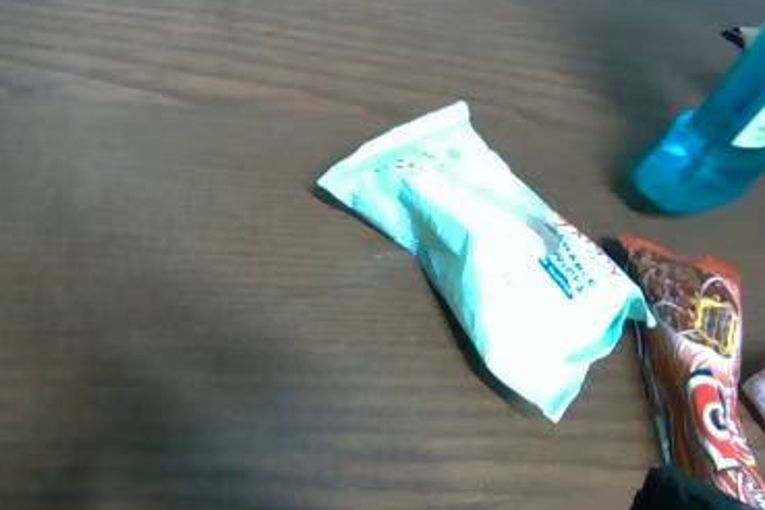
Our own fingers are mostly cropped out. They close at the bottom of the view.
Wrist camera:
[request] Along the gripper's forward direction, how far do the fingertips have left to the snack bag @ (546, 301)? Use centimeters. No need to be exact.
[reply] 13 cm
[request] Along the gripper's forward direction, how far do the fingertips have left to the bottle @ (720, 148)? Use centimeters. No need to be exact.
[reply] 20 cm
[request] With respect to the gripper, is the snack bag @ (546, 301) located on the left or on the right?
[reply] Right
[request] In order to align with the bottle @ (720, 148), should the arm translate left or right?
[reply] Right
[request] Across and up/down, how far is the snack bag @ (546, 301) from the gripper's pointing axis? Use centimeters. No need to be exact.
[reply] 8 cm to the right, 4 cm down
